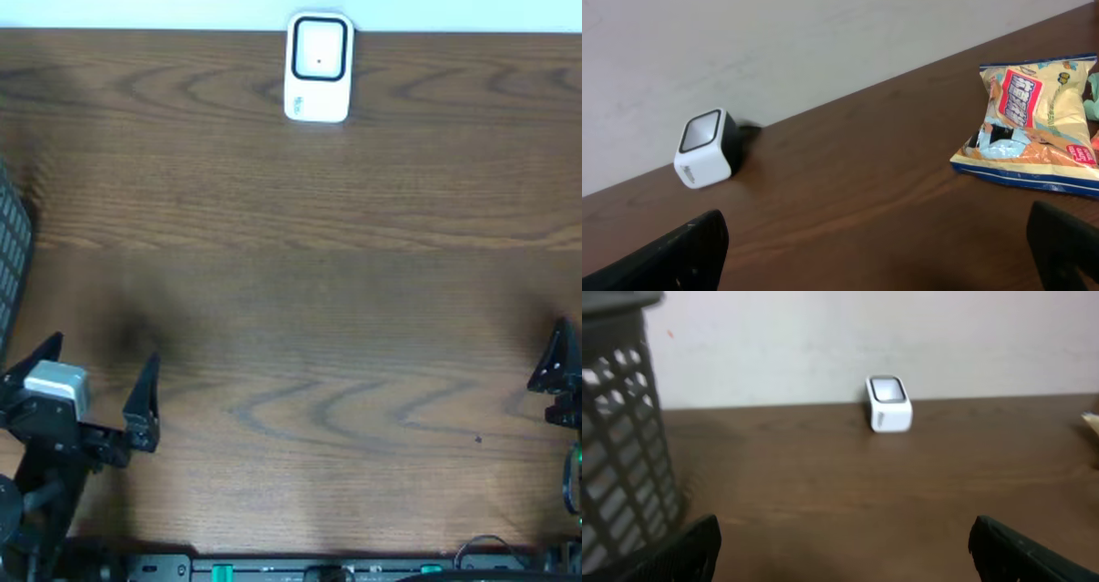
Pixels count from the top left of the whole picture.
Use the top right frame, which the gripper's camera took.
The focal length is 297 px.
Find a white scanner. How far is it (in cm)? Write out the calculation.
Position in the image: (708, 148)
Opposite edges: (698, 188), (725, 111)
Span in pixels = sqrt((725 - 698)^2 + (188 - 111)^2) = 82 px
Physical span ≈ 13.7 cm
Distance from the camera = focal length * physical span / span in pixels = 297 * 13.7 / 82 = 49.6 cm
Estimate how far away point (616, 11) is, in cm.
48.5
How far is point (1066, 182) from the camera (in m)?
0.245
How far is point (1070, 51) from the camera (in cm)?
46.0
